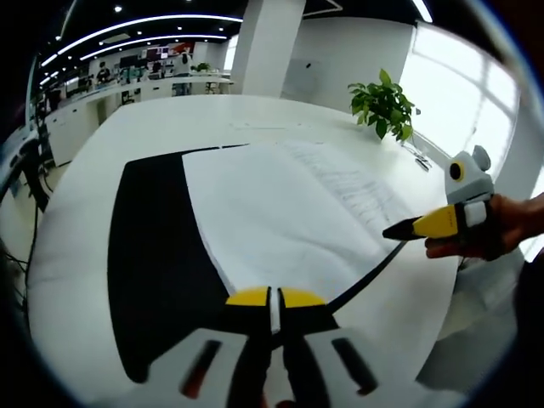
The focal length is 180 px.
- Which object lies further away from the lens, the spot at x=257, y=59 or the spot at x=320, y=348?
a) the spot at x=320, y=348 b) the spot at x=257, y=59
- b
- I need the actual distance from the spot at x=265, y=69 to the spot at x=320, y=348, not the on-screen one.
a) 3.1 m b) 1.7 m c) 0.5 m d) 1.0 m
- a
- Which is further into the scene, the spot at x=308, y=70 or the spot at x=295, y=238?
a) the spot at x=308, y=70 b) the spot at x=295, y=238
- a
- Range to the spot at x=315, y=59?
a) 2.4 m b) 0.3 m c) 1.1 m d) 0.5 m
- a
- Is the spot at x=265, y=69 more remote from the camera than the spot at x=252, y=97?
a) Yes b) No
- a
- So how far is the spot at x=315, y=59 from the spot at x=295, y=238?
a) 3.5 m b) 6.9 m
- a
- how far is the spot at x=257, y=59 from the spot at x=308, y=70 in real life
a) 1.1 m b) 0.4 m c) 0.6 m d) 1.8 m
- a
